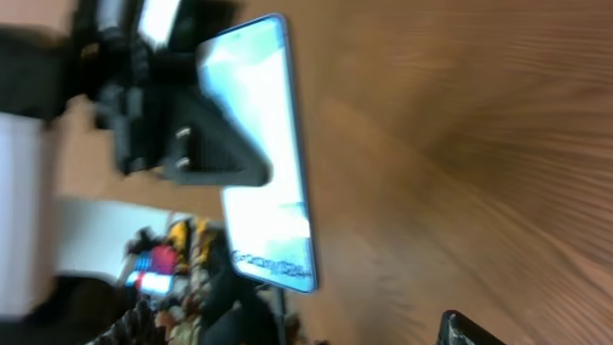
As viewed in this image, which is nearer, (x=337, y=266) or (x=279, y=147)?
(x=279, y=147)

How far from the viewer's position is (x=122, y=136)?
24.6 centimetres

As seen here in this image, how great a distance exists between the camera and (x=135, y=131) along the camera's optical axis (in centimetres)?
24.7

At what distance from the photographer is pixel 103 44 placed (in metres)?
0.29

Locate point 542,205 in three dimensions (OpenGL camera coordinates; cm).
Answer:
(19.8, -2.8, -32.7)

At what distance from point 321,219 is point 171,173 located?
0.54m

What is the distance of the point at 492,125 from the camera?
1.304 feet

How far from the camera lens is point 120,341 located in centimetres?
7.2

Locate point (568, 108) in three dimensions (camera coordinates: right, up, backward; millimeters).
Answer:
(215, 53, -321)

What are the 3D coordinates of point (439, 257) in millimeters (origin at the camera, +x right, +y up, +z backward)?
(148, -95, -434)

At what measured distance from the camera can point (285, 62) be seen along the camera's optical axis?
20.5 cm

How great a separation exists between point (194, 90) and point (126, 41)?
8.5cm

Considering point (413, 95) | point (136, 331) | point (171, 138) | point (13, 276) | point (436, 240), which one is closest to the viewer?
point (136, 331)

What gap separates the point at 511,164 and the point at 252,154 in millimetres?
260

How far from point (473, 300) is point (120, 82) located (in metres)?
0.36

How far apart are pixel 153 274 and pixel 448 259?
2.40 metres

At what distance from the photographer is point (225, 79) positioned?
9.36 inches

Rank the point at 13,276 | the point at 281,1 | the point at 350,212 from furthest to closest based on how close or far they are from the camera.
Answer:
the point at 281,1
the point at 350,212
the point at 13,276

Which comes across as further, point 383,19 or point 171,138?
point 383,19

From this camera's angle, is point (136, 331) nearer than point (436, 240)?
Yes

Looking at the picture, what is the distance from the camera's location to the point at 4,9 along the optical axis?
821mm

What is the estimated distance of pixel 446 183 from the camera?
44.7 centimetres

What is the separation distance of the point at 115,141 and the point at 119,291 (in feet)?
0.77
